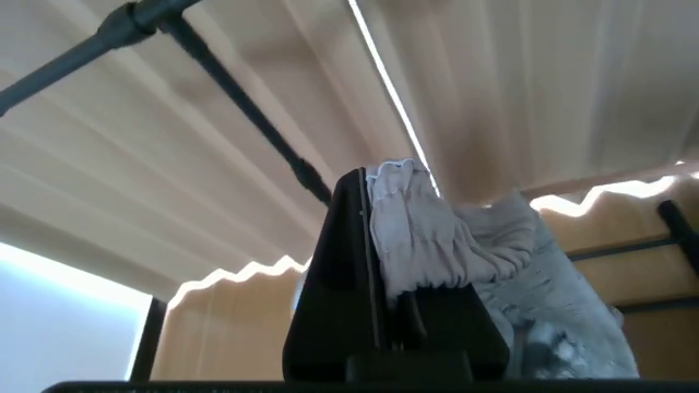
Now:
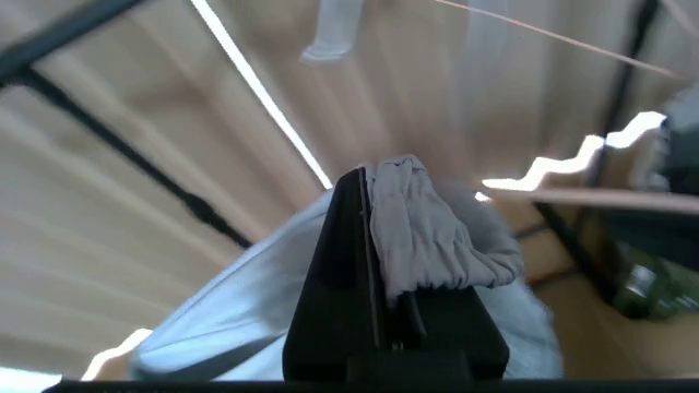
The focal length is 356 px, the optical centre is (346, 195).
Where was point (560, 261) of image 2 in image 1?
[686, 285]
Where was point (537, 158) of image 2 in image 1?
[677, 163]
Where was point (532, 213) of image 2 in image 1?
[655, 223]
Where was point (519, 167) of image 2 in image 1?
[652, 168]
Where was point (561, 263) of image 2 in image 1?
[687, 288]
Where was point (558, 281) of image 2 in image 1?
[676, 305]
